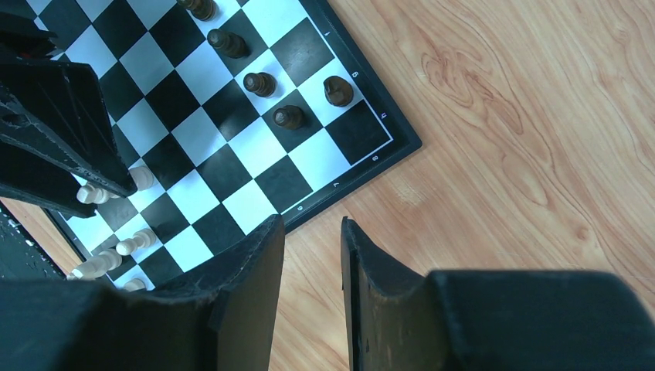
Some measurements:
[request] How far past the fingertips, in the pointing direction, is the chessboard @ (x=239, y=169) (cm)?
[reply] 7.8
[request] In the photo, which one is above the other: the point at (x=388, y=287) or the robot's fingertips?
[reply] the robot's fingertips
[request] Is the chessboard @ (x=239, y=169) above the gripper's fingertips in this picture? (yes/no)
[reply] yes
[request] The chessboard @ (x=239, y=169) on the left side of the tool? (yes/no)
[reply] yes
